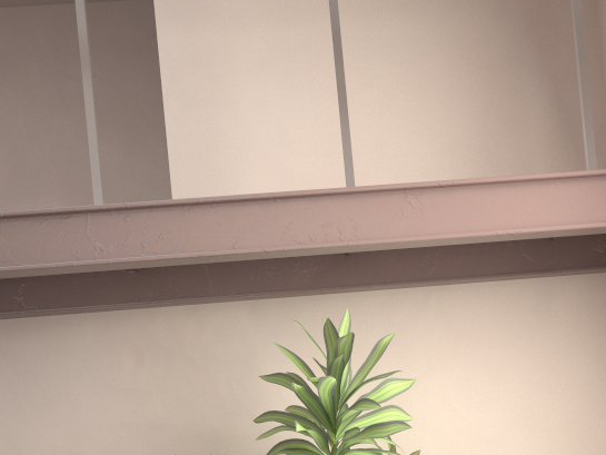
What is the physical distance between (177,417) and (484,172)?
1.70m

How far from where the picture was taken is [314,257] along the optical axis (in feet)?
14.3

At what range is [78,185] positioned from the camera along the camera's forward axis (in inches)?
253

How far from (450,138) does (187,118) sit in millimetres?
1133

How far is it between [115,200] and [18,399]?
2.29 metres

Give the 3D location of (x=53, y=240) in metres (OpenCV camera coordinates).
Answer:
(-0.85, 0.06, 3.70)

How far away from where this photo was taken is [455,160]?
459 cm

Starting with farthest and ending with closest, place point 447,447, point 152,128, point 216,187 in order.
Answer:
point 152,128, point 216,187, point 447,447

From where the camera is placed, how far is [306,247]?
364 cm

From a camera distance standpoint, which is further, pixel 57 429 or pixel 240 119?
pixel 240 119

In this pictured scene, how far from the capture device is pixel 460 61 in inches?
185

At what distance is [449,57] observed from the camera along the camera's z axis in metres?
4.71

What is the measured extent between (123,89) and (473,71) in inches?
102

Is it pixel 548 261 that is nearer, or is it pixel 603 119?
pixel 548 261

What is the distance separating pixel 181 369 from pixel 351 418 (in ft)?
3.03

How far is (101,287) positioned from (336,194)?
3.97 ft

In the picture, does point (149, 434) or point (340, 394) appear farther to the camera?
point (149, 434)

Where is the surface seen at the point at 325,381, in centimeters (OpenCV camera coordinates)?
(7, 51, 344)

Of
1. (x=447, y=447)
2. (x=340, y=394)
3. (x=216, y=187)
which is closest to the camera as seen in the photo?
(x=340, y=394)

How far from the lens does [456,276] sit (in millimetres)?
4335

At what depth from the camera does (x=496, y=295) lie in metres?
4.32

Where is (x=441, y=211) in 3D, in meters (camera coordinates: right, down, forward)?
(0.49, -0.06, 3.69)

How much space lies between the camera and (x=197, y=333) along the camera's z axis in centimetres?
431
